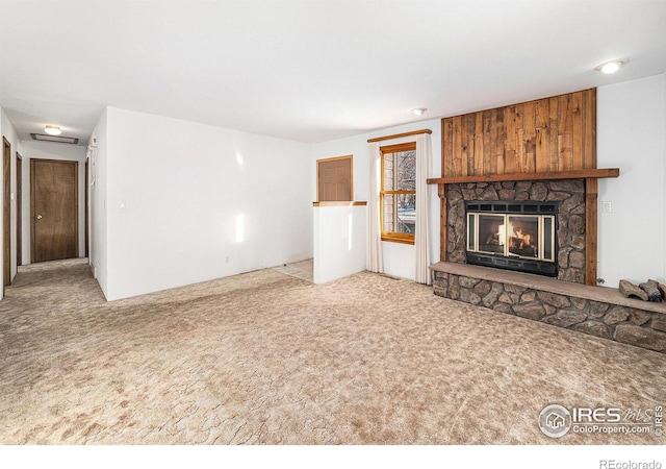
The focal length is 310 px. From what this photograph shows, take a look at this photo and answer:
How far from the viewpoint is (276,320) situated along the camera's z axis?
3.39 meters

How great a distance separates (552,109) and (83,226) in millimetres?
9009

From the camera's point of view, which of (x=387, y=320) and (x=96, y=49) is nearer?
(x=96, y=49)

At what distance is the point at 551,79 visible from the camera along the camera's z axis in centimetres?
312

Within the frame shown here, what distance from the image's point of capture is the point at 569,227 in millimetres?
3520

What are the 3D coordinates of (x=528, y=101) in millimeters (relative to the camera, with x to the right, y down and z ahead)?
(2388, -1624, 3770)

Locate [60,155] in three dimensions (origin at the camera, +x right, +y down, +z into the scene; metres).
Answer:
(-5.90, -1.70, 6.68)

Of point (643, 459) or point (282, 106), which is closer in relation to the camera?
point (643, 459)

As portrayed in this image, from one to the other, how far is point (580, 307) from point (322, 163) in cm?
498

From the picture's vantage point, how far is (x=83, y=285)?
481 centimetres

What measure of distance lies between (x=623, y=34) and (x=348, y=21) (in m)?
2.08

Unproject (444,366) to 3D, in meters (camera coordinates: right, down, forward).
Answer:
(0.89, 1.05, 2.45)

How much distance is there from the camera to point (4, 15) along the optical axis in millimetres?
2010

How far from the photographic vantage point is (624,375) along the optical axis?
2.31 meters

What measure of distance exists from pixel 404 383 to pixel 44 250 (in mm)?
8011

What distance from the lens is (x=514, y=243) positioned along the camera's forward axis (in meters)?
3.96

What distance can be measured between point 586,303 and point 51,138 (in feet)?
28.4

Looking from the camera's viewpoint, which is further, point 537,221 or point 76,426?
point 537,221

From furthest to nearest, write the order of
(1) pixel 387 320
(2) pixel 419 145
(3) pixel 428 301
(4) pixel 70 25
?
(2) pixel 419 145
(3) pixel 428 301
(1) pixel 387 320
(4) pixel 70 25

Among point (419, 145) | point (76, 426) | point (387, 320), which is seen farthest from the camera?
point (419, 145)

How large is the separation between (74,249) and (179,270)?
4141mm

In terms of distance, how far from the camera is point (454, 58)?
2.68 metres

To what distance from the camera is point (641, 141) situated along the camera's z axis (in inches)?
123
